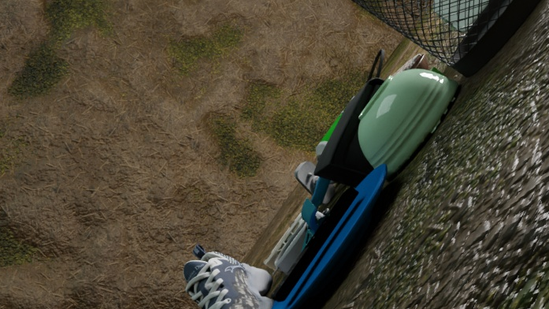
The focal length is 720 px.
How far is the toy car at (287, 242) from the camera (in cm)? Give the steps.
Endpoints: (306, 223), (273, 269)
Actual size ≈ 10.0 cm
Size in pixels = √((306 - 273)² + (269 - 223)²) = 57 px
Distance from the camera = focal length · actual size / size in pixels = 720 · 10.0 / 57 = 126.3 cm
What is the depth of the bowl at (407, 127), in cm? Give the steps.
Endpoints: (444, 74), (372, 167)
Actual size ≈ 14.5 cm
Size in pixels = √((444 - 372)² + (167 - 74)²) = 118 px
Distance from the camera = focal length · actual size / size in pixels = 720 · 14.5 / 118 = 88.5 cm
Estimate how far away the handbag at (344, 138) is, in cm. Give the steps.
Endpoints: (383, 51), (316, 175)
Actual size ≈ 20.5 cm
Size in pixels = √((383 - 316)² + (175 - 51)²) = 141 px
Distance from the camera = focal length · actual size / size in pixels = 720 · 20.5 / 141 = 104.7 cm
